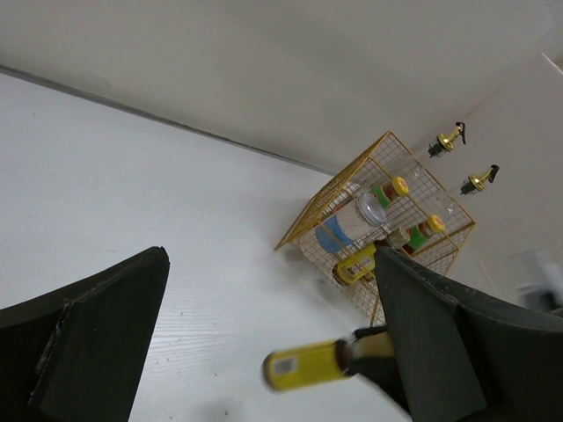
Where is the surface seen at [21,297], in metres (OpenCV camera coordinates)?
(-0.277, 0.086, 0.359)

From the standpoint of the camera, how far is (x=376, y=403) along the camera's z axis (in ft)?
1.913

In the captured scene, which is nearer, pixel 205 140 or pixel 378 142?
pixel 378 142

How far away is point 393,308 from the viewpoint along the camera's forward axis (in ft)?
0.409

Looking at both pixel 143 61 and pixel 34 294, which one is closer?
pixel 34 294

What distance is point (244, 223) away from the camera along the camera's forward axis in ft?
2.042

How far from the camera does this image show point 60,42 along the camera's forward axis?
1.630 feet

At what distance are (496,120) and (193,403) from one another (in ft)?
2.919

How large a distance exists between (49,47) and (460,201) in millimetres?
909

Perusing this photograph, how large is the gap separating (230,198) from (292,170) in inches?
9.12

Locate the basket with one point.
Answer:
(332, 190)

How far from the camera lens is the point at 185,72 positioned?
0.588 metres

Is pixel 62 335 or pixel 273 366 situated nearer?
pixel 62 335

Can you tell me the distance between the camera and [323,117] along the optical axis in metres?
0.775

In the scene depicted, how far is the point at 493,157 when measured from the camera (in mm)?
833

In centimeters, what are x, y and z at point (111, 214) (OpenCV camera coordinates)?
(-23.8, -0.2, 47.2)

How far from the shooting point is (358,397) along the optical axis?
568mm

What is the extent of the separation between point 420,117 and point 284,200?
0.433 m
